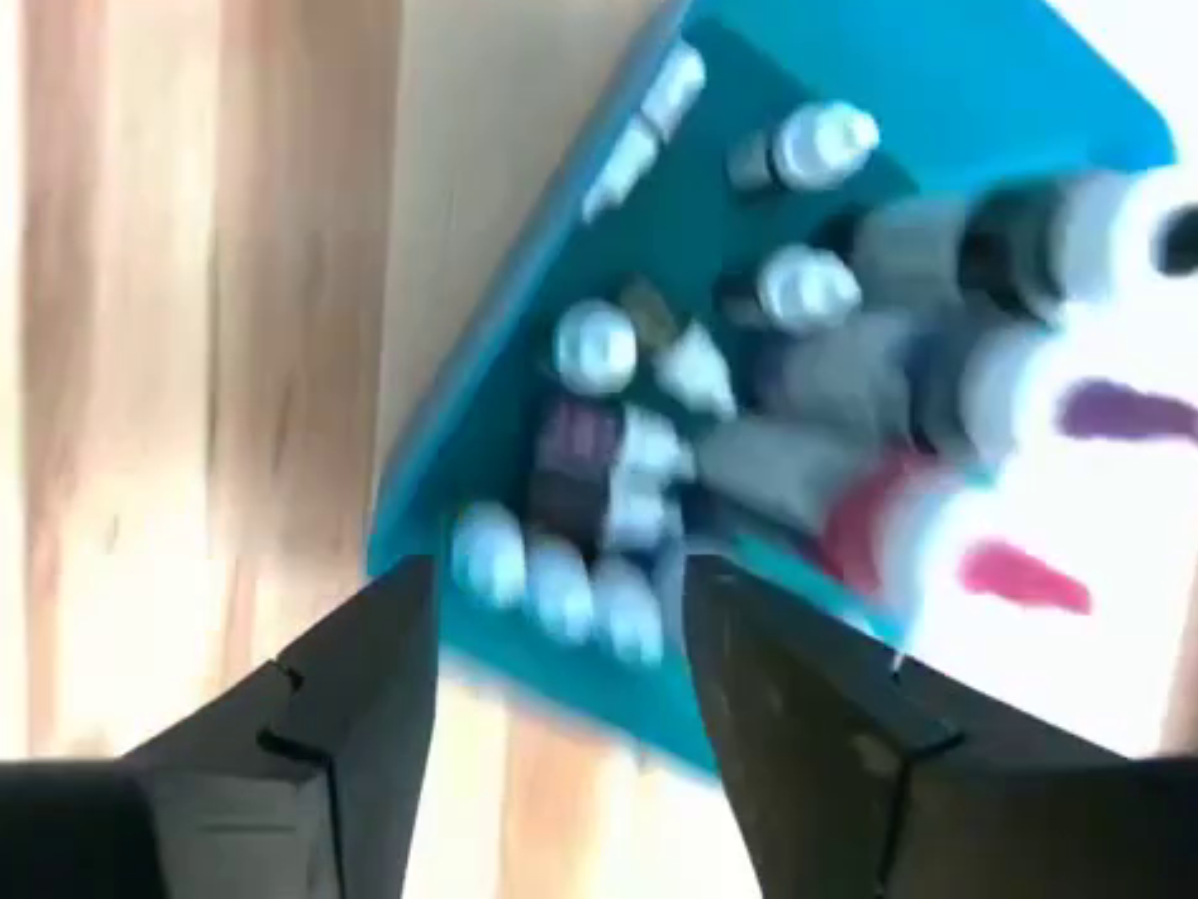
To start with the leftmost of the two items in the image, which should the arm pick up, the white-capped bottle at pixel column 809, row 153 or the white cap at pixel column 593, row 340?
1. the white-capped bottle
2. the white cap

2.

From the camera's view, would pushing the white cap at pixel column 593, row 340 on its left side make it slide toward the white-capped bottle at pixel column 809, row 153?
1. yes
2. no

1.

